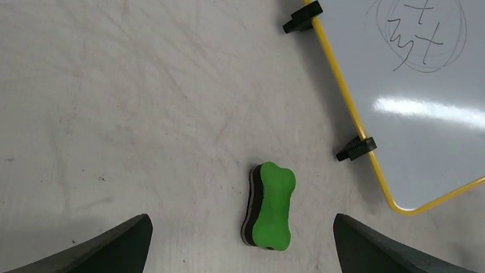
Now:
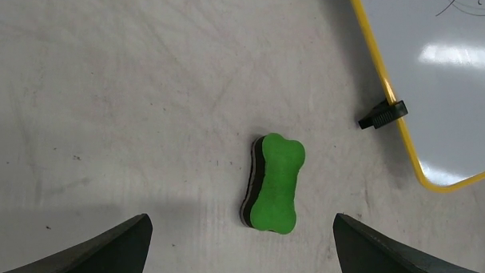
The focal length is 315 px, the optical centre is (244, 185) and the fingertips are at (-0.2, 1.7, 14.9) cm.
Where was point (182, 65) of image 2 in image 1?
[191, 102]
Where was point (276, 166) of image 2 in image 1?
[272, 190]
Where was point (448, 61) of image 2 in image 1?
[405, 107]
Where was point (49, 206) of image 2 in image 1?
[76, 222]
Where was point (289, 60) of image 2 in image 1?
[278, 102]
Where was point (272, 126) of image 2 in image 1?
[265, 157]
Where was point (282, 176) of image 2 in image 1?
[277, 199]
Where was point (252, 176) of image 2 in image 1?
[251, 200]
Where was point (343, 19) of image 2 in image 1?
[319, 70]
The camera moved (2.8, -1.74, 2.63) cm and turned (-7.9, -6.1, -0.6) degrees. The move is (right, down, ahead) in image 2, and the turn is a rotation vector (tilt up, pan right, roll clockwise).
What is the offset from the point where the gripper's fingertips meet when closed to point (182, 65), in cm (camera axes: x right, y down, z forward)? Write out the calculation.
Match in image 1: (191, 102)
Lens distortion: small
Corrected for the turn = (191, 102) rotated by (7.9, 6.1, 0.6) degrees = (224, 54)
Shift in x = 224 - 182 = 42 px
Pixels from centre = 224 - 244 = -20 px
Depth = (focal length × move right - pixels from centre × move ahead) / shift = (315 × 2.8 - (-20) × 2.63) / 42 = (882 - (-52.6)) / 42 = 934.6 / 42 = 22.3 cm
Right of the camera = (x - centre x) × depth / focal length = (182 - 244) × 22.3 / 315 = -4.4 cm
Down from the camera = (y - centre y) × depth / focal length = (65 - 185) × 22.3 / 315 = -8.5 cm
From the fingertips = (right, down, depth) - fingertips = (-4.4, -8.5, 22.3) - (-0.2, 1.7, 14.9) = (-4.2, -10.2, 7.4) cm
Between the fingers? no
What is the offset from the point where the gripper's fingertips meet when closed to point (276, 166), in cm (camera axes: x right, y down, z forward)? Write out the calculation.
Match in image 1: (272, 190)
Lens distortion: small
Corrected for the turn = (272, 190) rotated by (7.9, 6.1, 0.6) degrees = (307, 147)
Shift in x = 307 - 276 = 31 px
Pixels from centre = 307 - 244 = 63 px
Depth = (focal length × move right - pixels from centre × move ahead) / shift = (315 × 2.8 - 63 × 2.63) / 31 = (882 - 165.69) / 31 = 716.31 / 31 = 23.1 cm
Right of the camera = (x - centre x) × depth / focal length = (276 - 244) × 23.1 / 315 = 2.3 cm
Down from the camera = (y - centre y) × depth / focal length = (166 - 185) × 23.1 / 315 = -1.4 cm
From the fingertips = (right, down, depth) - fingertips = (2.3, -1.4, 23.1) - (-0.2, 1.7, 14.9) = (2.5, -3.1, 8.2) cm
Between the fingers? no
